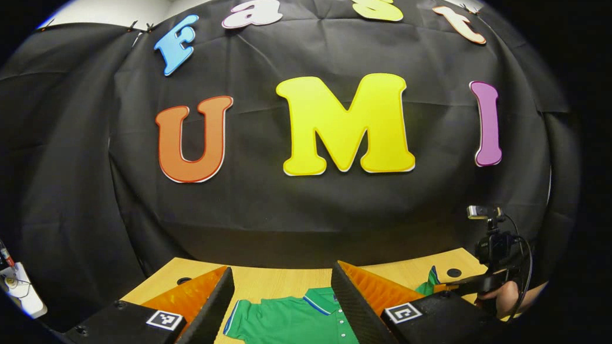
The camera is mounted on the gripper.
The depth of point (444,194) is 472 millimetres.
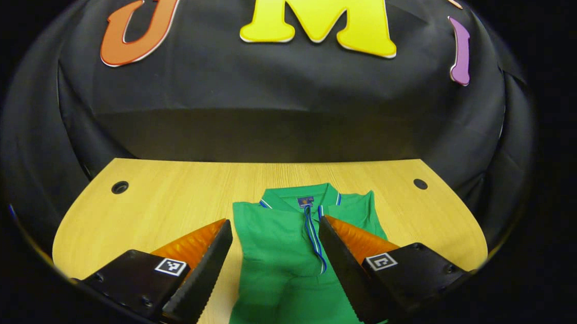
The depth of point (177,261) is 57 millimetres.
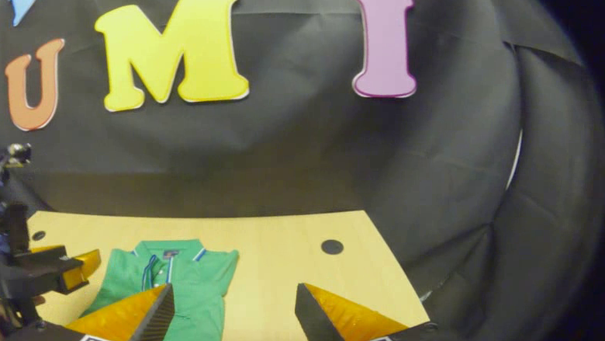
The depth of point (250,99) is 479 millimetres.
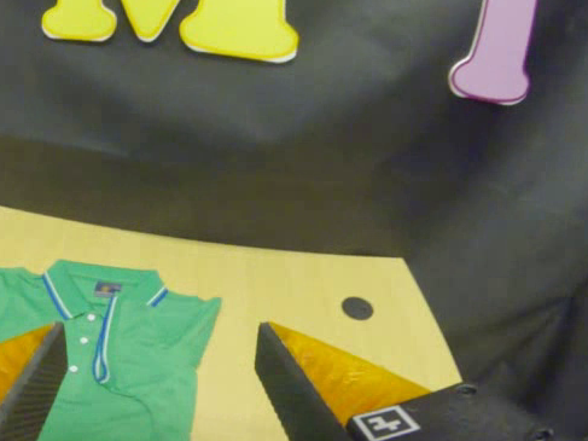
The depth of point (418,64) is 466 millimetres.
